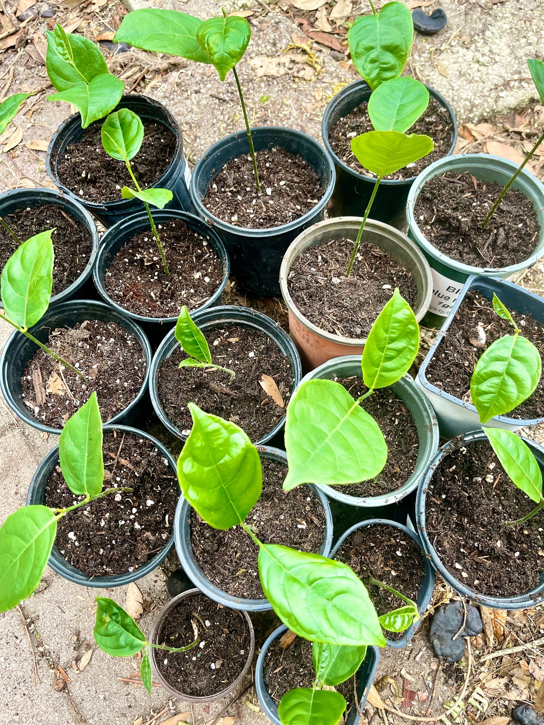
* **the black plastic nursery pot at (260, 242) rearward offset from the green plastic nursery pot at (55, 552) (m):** 0.096
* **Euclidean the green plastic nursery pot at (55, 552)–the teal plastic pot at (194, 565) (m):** 0.145
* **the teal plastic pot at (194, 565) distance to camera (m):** 0.607
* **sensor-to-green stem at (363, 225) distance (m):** 0.641
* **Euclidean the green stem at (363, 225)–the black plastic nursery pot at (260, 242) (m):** 0.136
